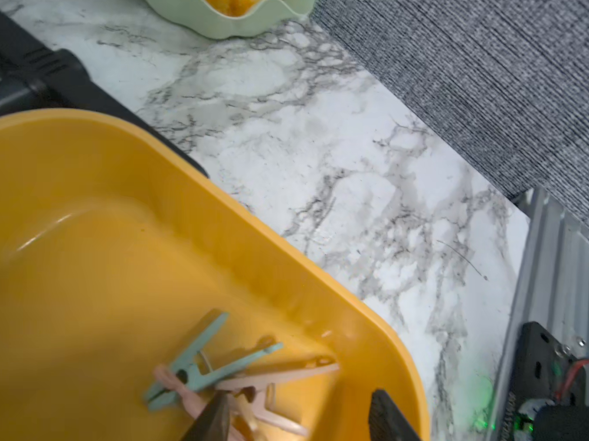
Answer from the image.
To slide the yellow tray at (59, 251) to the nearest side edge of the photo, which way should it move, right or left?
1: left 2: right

1

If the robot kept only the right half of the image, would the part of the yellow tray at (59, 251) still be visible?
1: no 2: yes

1

